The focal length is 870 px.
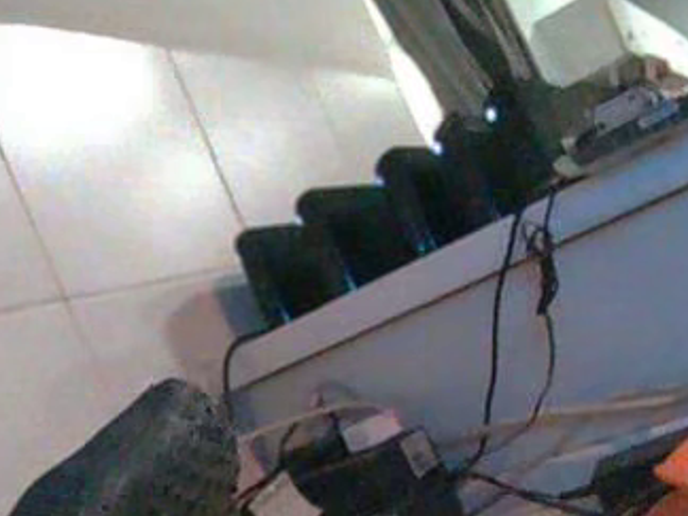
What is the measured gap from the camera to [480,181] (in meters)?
0.717

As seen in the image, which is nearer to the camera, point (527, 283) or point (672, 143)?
point (672, 143)

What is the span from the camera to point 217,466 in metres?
0.099

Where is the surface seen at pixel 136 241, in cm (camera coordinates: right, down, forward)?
(-19.4, -1.4, 83.9)

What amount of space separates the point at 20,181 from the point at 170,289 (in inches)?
6.34

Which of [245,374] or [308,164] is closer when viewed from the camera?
[245,374]

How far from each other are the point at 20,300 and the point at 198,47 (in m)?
0.434

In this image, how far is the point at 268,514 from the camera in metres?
0.627

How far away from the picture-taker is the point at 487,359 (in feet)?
2.222

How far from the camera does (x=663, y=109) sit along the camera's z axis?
0.534 m

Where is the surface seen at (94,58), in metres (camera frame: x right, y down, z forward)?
(-0.246, -0.196, 0.908)

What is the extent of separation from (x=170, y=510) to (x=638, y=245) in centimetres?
55.7

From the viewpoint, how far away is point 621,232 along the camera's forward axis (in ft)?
1.963

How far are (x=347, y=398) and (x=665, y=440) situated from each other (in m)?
0.295

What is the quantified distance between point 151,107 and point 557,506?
1.942 ft

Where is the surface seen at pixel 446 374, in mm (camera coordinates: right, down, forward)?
(85, 97, 702)

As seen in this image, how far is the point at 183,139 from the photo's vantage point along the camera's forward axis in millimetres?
953

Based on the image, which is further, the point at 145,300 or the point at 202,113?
the point at 202,113

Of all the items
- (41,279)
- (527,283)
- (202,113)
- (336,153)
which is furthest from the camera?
(336,153)

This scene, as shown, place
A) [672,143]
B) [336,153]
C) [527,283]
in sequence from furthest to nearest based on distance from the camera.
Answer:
[336,153] → [527,283] → [672,143]

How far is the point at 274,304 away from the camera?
0.834m

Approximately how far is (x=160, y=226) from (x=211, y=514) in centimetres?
79.2

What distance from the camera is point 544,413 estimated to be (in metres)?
0.648
